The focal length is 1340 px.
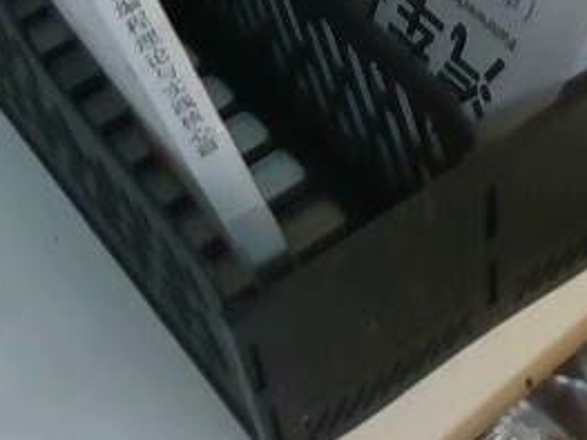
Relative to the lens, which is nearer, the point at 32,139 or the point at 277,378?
the point at 277,378

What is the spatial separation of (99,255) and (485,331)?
150 mm

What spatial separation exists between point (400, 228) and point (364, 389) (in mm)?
76

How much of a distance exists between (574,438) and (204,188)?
0.129 meters

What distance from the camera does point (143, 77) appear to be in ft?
1.020

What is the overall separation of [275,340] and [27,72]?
0.126 m

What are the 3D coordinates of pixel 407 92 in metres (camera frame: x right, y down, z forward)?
(0.033, -0.036, 0.388)

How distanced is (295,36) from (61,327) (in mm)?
137

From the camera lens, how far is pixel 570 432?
38.6 cm

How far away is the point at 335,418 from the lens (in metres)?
0.418

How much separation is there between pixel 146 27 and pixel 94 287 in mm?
208

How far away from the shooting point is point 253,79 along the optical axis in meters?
0.495

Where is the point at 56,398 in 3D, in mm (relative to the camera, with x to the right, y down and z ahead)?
(-82, 62, 464)

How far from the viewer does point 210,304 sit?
364 mm

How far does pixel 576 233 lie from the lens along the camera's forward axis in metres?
0.429

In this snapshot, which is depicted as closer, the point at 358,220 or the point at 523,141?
the point at 523,141

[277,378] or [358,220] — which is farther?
[358,220]

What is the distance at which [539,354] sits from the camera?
43.5 centimetres

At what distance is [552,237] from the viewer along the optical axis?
420 mm

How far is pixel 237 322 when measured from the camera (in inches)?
13.55

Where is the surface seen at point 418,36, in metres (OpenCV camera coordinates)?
(0.041, -0.060, 0.447)
